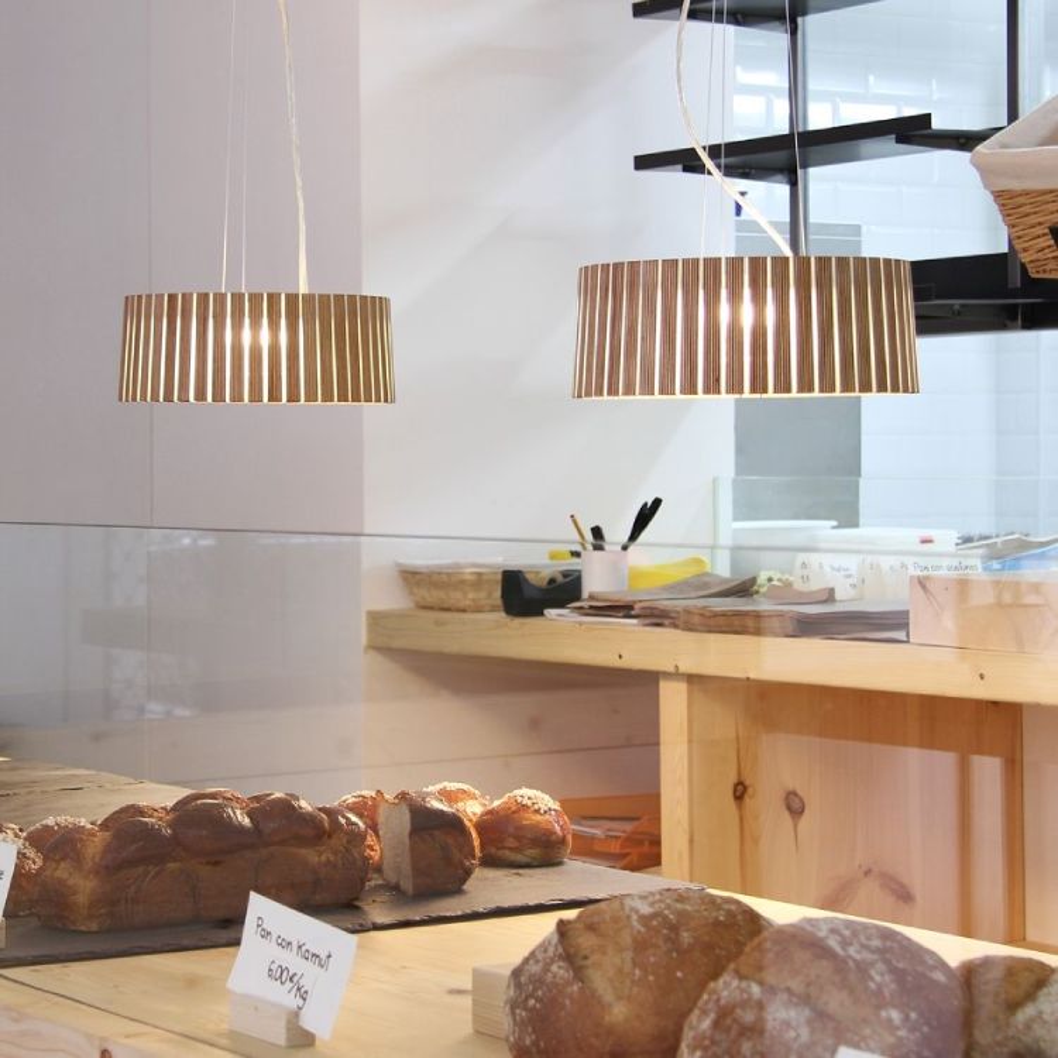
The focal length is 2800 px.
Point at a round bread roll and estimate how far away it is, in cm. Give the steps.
Location: (524, 831)
Endpoints: (478, 832), (569, 828)
Size in the image = sqrt((569 - 478)**2 + (832 - 828)**2) = 91 px
Real size ~ 8.1 cm
Depth = focal length * real size / size in the image = 2800 * 8.1 / 91 = 249.2 cm
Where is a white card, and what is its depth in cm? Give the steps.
Location: (294, 962)
Endpoints: (246, 911), (337, 1014)
Size in the image = sqrt((337 - 246)**2 + (1014 - 911)**2) = 137 px
Real size ~ 11.6 cm
Depth = focal length * real size / size in the image = 2800 * 11.6 / 137 = 237.1 cm
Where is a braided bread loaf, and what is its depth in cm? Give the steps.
Location: (196, 861)
Endpoints: (35, 878), (366, 841)
Size in the image = sqrt((366 - 35)**2 + (878 - 841)**2) = 333 px
Real size ~ 30.9 cm
Depth = focal length * real size / size in the image = 2800 * 30.9 / 333 = 259.8 cm
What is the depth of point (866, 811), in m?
2.142
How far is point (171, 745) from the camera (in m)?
2.988
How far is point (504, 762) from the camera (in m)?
2.499
